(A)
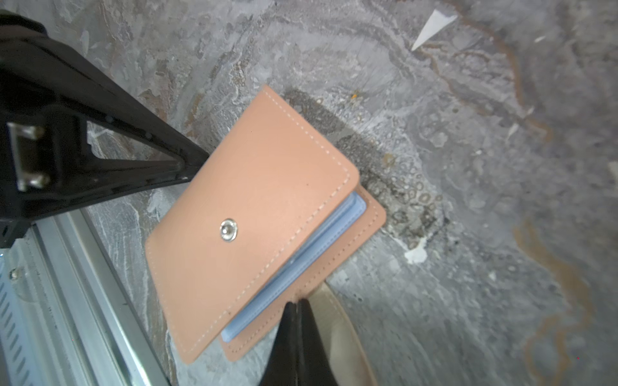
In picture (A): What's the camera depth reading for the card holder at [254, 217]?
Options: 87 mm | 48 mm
87 mm

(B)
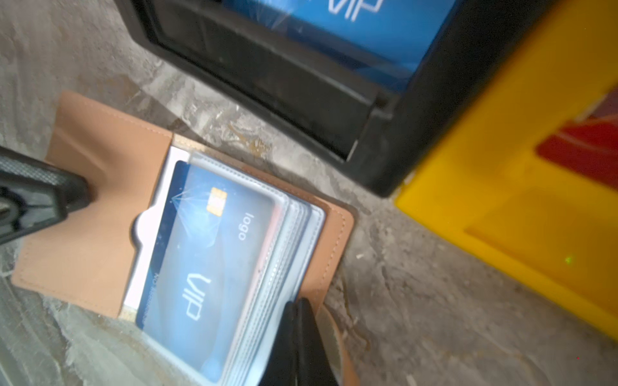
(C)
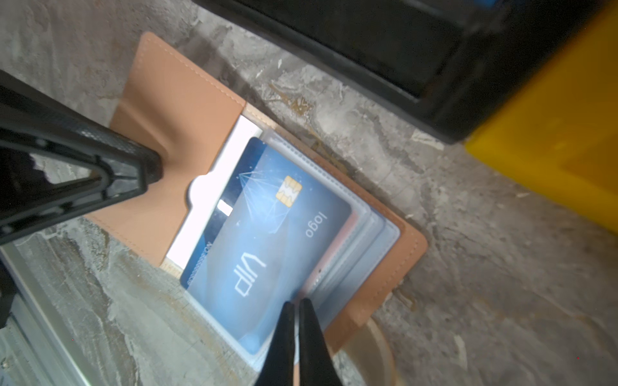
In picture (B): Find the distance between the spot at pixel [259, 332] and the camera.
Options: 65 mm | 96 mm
96 mm

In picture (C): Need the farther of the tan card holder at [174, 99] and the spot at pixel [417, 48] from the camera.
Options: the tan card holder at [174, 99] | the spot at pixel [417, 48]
the tan card holder at [174, 99]

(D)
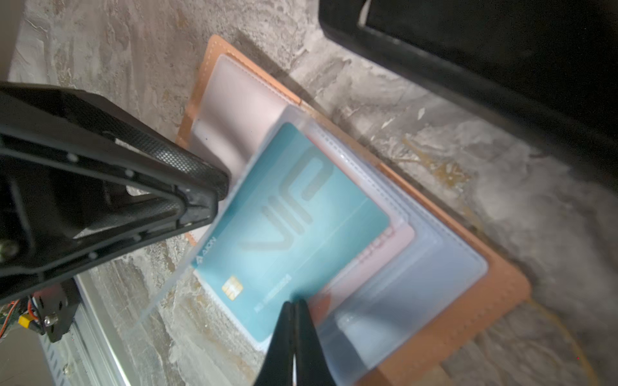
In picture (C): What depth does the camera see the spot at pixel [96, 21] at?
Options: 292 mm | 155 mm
155 mm

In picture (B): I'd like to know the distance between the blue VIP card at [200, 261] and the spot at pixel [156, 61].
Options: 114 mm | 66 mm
114 mm

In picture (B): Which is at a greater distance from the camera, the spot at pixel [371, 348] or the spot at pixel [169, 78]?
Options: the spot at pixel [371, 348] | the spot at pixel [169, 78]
the spot at pixel [169, 78]

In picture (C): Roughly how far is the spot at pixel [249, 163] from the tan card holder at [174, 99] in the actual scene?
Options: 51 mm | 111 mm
51 mm

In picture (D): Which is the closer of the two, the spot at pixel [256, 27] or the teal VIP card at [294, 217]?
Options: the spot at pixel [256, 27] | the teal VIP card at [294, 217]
the teal VIP card at [294, 217]

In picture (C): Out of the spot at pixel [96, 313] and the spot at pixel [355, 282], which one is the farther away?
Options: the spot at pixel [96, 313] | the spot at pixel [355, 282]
the spot at pixel [96, 313]

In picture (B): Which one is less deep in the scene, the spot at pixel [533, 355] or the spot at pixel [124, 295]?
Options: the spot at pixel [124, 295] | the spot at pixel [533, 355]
the spot at pixel [533, 355]

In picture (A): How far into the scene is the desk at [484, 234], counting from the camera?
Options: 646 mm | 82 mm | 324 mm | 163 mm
82 mm

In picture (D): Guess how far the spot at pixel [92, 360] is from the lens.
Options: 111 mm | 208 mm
208 mm

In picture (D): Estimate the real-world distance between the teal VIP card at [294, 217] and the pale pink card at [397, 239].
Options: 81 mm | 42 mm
42 mm

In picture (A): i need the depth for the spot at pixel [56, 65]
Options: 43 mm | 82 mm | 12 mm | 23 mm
82 mm

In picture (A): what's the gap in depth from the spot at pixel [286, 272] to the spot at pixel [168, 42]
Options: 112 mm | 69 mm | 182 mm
69 mm

